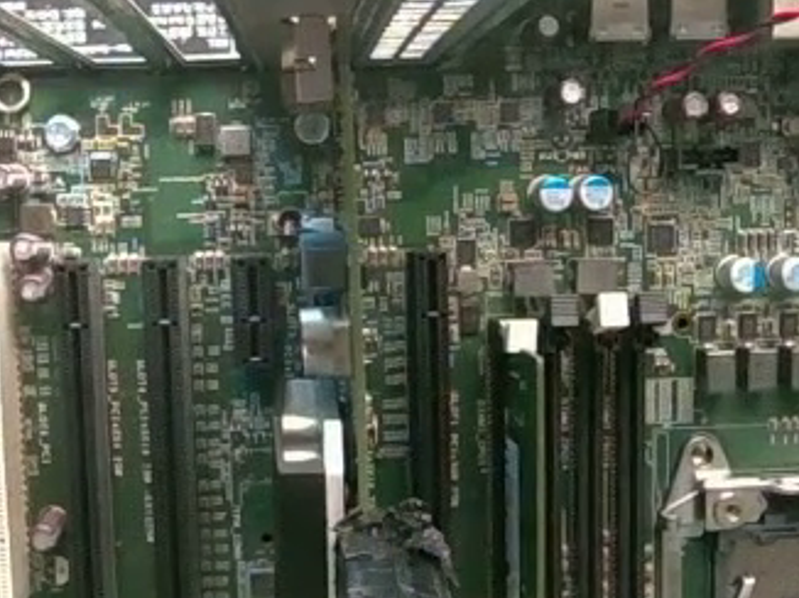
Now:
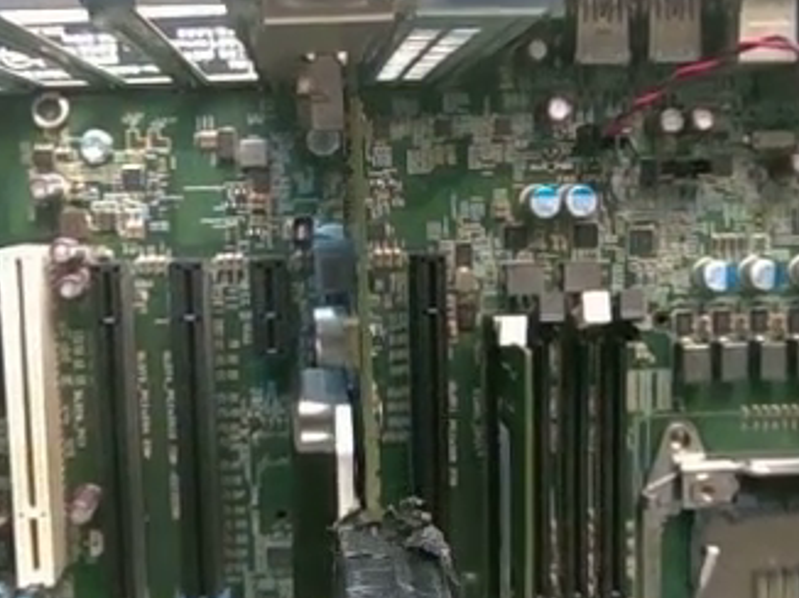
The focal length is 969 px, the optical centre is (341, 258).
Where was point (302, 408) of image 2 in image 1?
[287, 422]
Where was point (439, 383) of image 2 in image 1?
[440, 394]
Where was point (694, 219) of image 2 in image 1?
[718, 213]
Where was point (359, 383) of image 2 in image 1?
[350, 394]
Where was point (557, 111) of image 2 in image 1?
[570, 94]
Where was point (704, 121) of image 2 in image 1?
[730, 105]
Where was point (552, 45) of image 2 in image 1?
[564, 22]
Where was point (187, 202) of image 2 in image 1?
[162, 194]
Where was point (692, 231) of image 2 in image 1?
[716, 227]
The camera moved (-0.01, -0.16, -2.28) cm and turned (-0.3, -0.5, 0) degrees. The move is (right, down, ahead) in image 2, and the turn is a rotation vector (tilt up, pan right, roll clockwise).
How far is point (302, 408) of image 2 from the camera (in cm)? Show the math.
Same point in image 1: (287, 422)
Lens distortion: small
Without the rotation = (287, 422) rotated by (0.3, 0.5, 0) degrees = (296, 417)
Shift in y = 417 - 408 = 9 px, too small to triangulate
Depth ≈ 19.2 cm
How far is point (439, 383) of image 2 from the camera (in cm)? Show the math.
Same point in image 1: (440, 394)
Lens distortion: small
Without the rotation = (440, 394) rotated by (0.3, 0.5, 0) degrees = (448, 389)
Shift in x = 448 - 439 = 9 px, too small to triangulate
Depth ≈ 25.1 cm
